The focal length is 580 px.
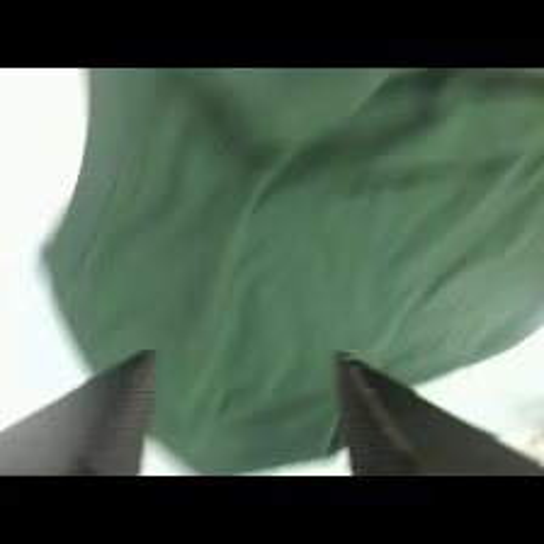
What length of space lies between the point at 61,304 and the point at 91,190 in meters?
0.066

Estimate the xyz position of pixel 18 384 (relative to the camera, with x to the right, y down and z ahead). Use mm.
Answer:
(-134, 59, 331)

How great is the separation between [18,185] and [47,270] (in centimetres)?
4.9

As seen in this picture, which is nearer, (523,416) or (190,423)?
(190,423)

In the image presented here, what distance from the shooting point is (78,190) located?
0.988 ft

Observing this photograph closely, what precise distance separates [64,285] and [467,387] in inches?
15.87

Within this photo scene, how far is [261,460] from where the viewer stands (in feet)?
1.481

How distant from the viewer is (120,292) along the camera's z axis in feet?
1.074

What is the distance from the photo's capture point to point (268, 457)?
0.454 m

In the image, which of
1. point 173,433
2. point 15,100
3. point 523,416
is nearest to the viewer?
point 15,100

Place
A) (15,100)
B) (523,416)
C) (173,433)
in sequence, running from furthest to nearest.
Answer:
(523,416)
(173,433)
(15,100)

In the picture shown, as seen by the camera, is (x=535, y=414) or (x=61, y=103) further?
(x=535, y=414)

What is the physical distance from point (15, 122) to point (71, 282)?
86mm

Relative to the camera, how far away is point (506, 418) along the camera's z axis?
0.618 meters

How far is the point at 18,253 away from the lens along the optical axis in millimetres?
302

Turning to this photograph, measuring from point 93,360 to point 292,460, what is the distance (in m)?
0.206

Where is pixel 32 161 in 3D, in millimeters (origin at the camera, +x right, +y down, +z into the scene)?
(-109, -59, 288)

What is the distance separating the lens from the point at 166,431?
0.392 m

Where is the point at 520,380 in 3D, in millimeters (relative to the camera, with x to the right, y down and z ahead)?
(274, 101, 598)

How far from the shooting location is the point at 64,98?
287mm

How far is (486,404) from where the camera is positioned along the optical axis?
587 millimetres

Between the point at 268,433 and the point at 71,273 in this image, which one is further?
the point at 268,433

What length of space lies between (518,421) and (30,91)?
583 mm
